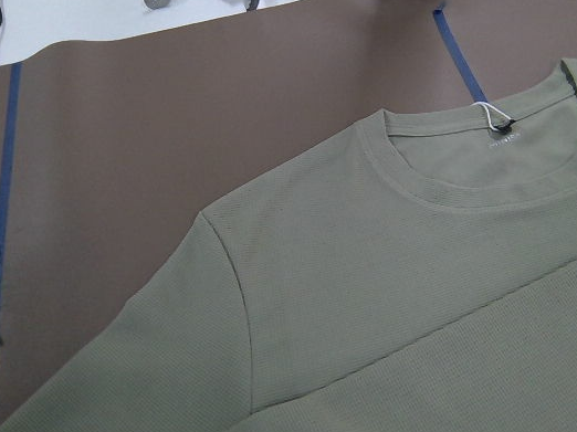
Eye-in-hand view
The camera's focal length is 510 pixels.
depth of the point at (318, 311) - 34.3 cm
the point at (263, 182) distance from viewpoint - 39.8 cm
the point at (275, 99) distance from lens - 44.2 cm
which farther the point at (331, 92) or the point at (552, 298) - The point at (331, 92)
